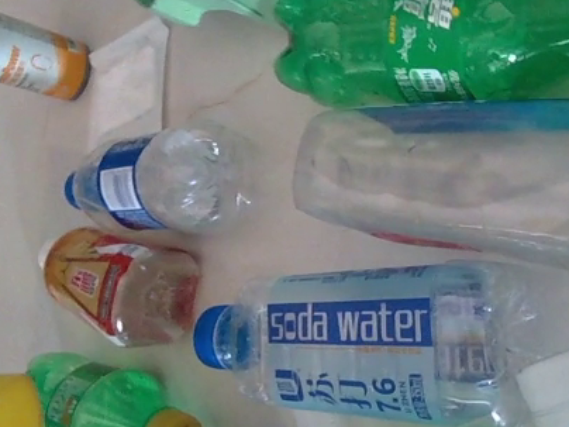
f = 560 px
Would sliding the blue-labelled bottle at <400, 344> rightward in the image start closing the horizontal gap to the white cap at <557, 384>?
yes
If the photo were cut along a vertical line running between the white cap at <557, 384> and the blue-labelled bottle at <400, 344>, which piece would hold the white cap at <557, 384>, the right or left one?
right
